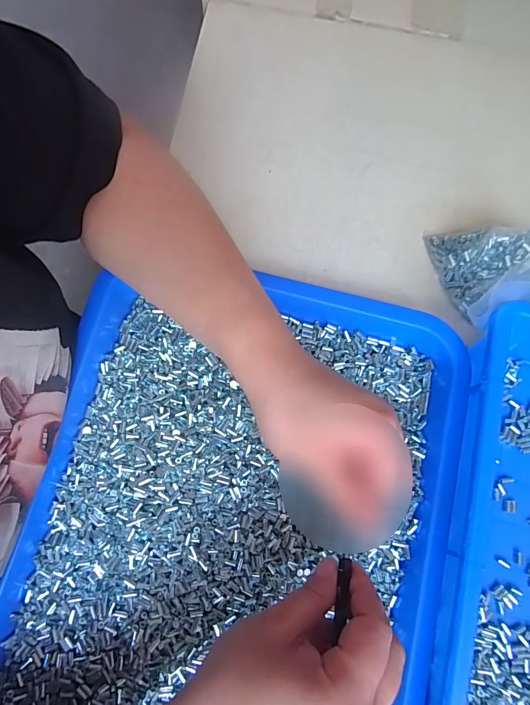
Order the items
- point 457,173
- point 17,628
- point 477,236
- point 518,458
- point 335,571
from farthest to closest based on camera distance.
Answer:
1. point 457,173
2. point 477,236
3. point 518,458
4. point 17,628
5. point 335,571

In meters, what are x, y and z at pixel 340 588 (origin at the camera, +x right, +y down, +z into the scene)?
(0.041, 0.131, 0.193)

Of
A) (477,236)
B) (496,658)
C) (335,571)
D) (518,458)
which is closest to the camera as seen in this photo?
(335,571)

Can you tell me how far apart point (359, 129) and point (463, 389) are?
10.85 inches

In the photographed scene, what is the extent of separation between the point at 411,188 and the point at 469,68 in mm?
161

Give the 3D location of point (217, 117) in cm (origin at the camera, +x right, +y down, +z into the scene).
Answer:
(-5.2, -23.4, 41.8)

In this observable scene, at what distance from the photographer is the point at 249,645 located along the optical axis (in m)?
0.162

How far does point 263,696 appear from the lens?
0.142 metres

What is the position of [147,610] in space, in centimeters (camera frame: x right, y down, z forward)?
(-8.2, 18.1, 23.4)

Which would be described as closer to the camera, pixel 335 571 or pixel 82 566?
pixel 335 571

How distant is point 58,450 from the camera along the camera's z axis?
269mm

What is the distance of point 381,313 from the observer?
0.310 meters

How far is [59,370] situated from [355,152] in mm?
336

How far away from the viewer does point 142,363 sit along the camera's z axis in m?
0.305

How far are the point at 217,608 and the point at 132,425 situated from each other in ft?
0.482

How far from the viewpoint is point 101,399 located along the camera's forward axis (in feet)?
0.948

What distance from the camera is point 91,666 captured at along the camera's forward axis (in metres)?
0.229

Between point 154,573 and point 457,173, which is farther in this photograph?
point 457,173

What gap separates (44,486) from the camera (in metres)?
0.261

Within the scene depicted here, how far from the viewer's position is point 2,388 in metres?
0.210

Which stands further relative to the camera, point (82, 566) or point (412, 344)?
point (412, 344)

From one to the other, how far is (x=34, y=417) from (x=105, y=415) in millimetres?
63

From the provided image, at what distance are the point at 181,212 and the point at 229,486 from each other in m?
0.191
